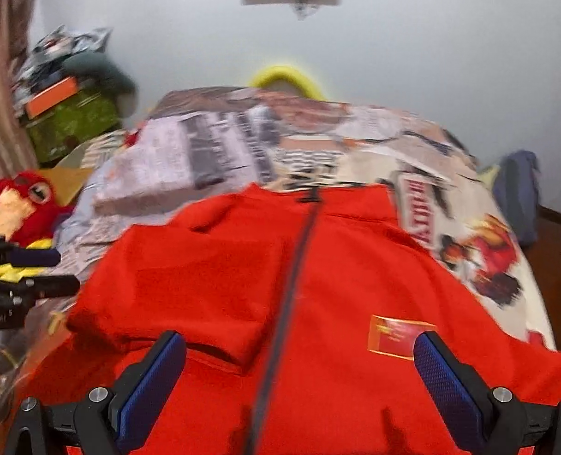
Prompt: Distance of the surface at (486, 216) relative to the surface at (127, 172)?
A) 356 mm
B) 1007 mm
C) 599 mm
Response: C

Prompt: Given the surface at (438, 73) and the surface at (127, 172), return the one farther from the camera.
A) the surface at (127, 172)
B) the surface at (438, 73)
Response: B

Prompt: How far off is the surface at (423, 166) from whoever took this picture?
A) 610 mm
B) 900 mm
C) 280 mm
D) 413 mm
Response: D

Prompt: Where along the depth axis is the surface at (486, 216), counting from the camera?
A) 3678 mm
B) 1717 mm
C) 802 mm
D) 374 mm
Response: D

